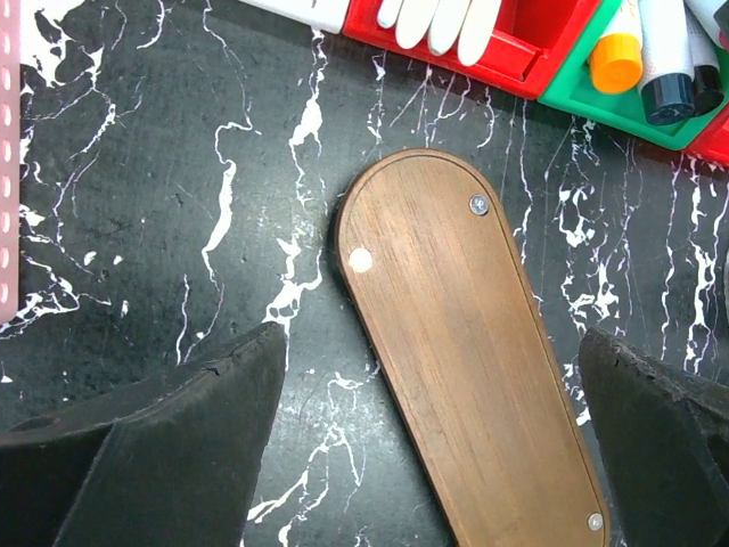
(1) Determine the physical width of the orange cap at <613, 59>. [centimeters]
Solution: 2.7
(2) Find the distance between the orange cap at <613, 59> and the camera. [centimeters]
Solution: 26.3
